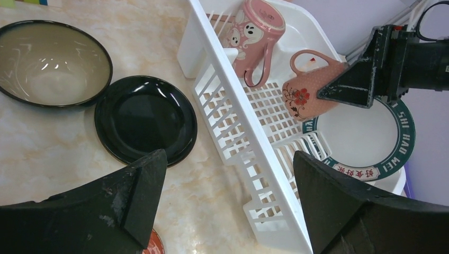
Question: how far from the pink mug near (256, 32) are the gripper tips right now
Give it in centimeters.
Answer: About 28.4 centimeters from the pink mug near (256, 32).

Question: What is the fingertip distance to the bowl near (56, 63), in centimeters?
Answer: I'd put it at 30.1 centimeters.

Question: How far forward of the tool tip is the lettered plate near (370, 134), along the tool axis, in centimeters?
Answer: Around 18.7 centimeters forward.

